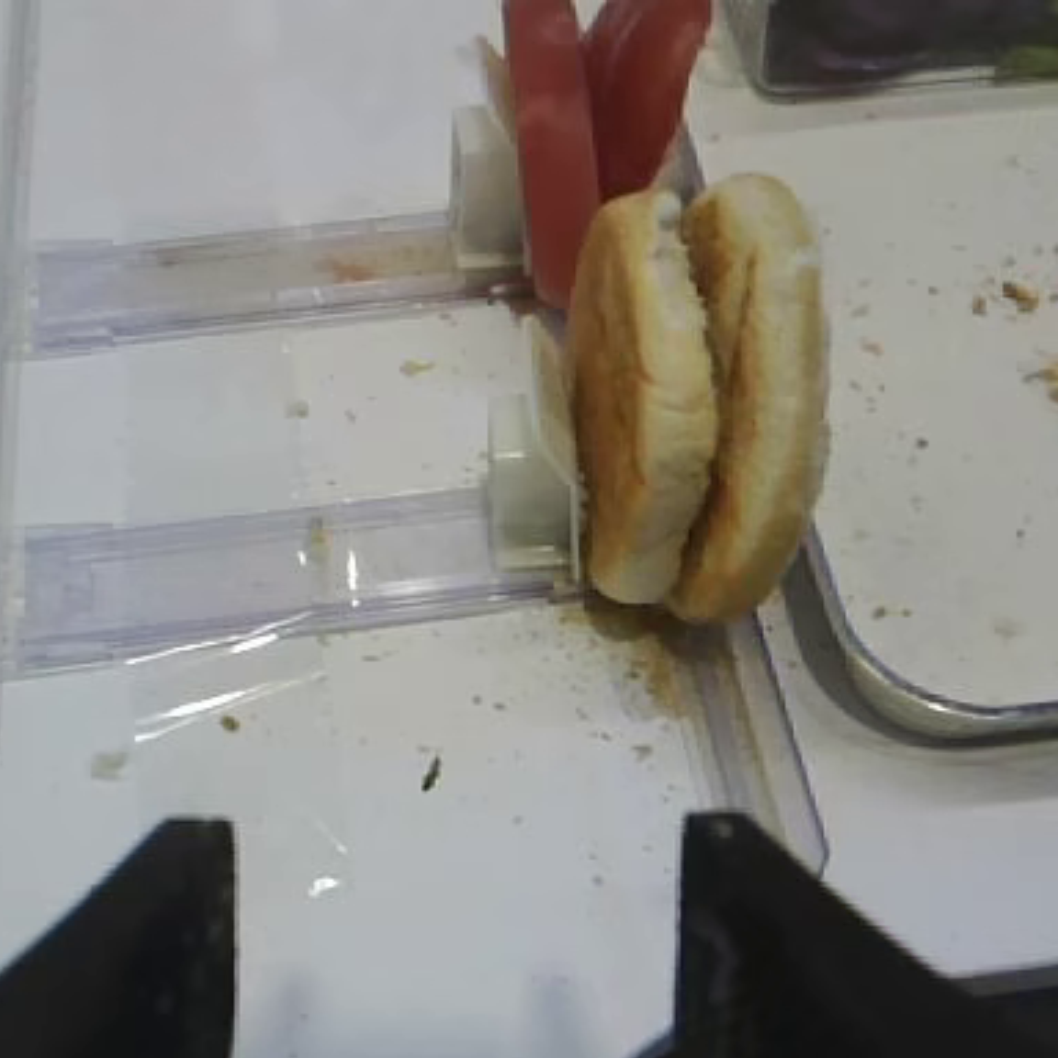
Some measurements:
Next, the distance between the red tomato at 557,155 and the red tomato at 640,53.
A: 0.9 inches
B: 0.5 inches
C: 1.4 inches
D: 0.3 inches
C
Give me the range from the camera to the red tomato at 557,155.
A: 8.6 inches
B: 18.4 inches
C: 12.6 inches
C
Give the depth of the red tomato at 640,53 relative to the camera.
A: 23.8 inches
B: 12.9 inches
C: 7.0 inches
B
